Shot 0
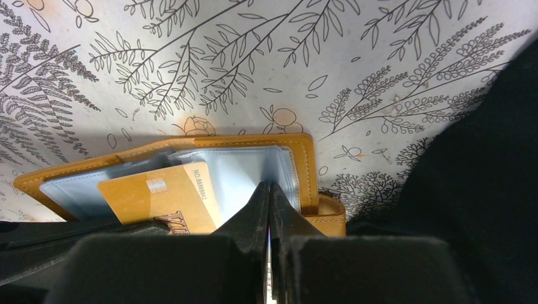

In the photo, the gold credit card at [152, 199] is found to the left of the gripper.
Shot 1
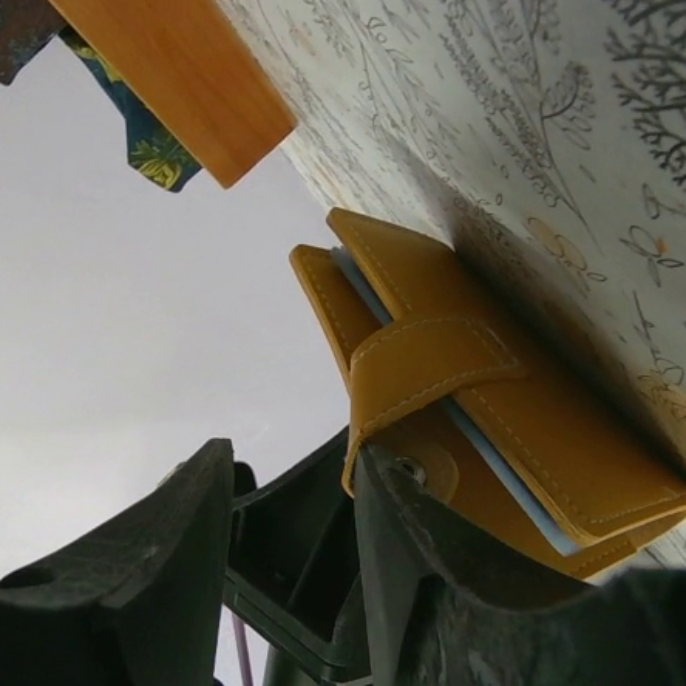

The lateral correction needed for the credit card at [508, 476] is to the right.
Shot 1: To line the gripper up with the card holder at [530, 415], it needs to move 2.2 inches to the right.
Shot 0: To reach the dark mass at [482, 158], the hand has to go right.
